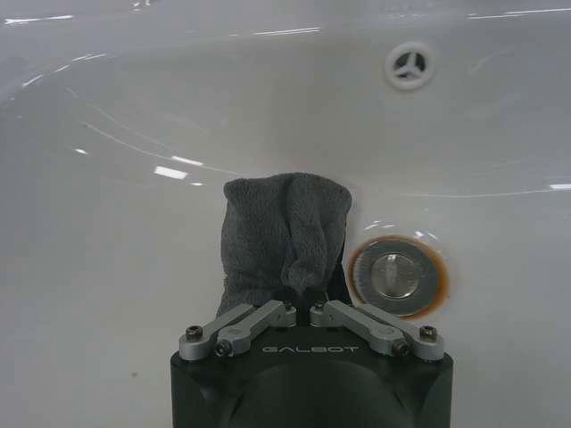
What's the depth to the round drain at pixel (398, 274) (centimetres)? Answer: 24.4 centimetres.
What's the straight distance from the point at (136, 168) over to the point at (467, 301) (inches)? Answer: Just about 10.3 inches.
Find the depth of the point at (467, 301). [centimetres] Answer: About 22.6 centimetres.
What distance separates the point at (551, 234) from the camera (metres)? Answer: Somewhere near 0.225 metres.
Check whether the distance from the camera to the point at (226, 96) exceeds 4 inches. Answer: yes
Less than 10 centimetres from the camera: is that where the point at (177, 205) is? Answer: no
